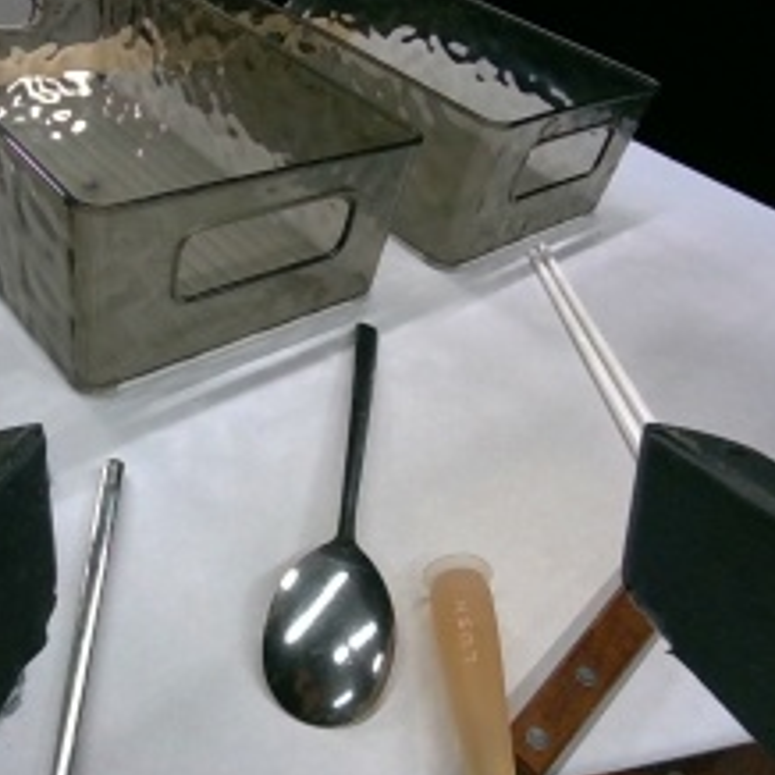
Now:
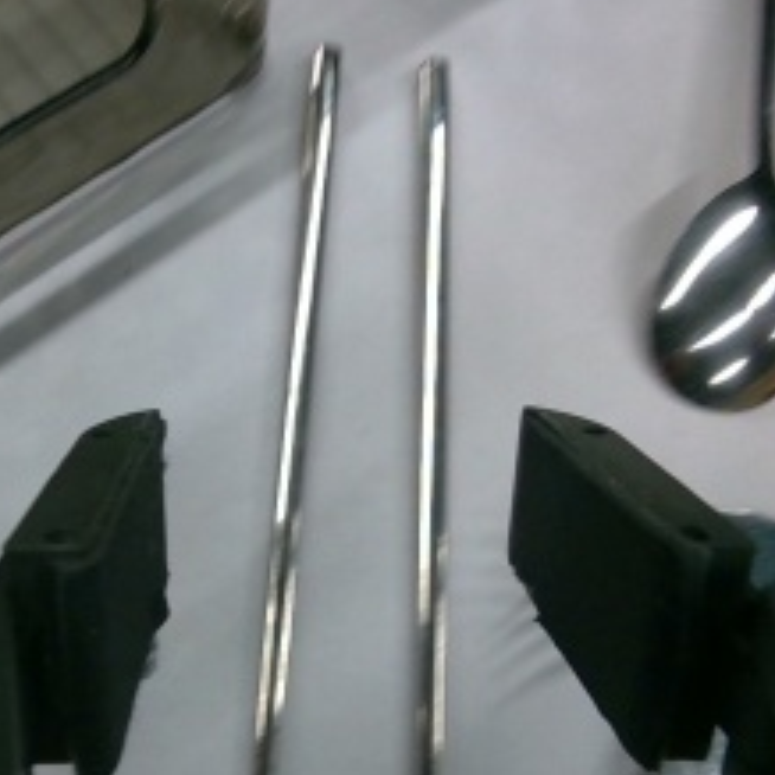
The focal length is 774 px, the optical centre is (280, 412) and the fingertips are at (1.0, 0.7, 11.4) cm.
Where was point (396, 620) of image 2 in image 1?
out of view
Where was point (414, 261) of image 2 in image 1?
[79, 604]
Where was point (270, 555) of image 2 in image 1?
out of view
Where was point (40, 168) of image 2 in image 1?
out of view
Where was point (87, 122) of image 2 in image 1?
out of view
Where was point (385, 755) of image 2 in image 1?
out of view
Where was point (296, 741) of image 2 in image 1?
out of view
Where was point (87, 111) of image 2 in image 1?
out of view
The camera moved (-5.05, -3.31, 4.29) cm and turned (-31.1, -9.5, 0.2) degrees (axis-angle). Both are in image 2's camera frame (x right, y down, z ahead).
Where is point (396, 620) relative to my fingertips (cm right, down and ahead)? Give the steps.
In image 1: out of view, so can't triangulate
Depth by eye ≈ 15.6 cm
Right of the camera = (x - centre x) · depth / focal length = (396 - 280) · 15.6 / 774 = 2.3 cm
Down from the camera = (y - centre y) · depth / focal length = (620 - 412) · 15.6 / 774 = 4.2 cm
From the fingertips = (right, down, depth) - fingertips = (2.3, 4.2, 15.6) - (1.0, 0.7, 11.4) = (1.3, 3.5, 4.2) cm
Would closing now pinch that exact spot? no
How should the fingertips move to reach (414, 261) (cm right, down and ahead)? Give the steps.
In image 1: (79, 604)
Lens distortion: small
Corrected for the turn = (79, 604) rotated by (31.1, 9.5, -0.2) degrees = (212, 173)
Shift in x = 212 - 414 = -202 px
Pixels from centre = 212 - 280 = -68 px
Depth = (focal length · move right - pixels from centre · move ahead) / shift = (774 · (-5.05) - (-68) · 4.29) / (-202) = (-3908.7 - (-291.72)) / (-202) = -3616.98 / (-202) = 17.9 cm
Right of the camera = (x - centre x) · depth / focal length = (414 - 280) · 17.9 / 774 = 3.1 cm
Down from the camera = (y - centre y) · depth / focal length = (261 - 412) · 17.9 / 774 = -3.5 cm
From the fingertips = (right, down, depth) - fingertips = (3.1, -3.5, 17.9) - (1.0, 0.7, 11.4) = (2.1, -4.2, 6.5) cm
Would closing now pinch that exact spot? no
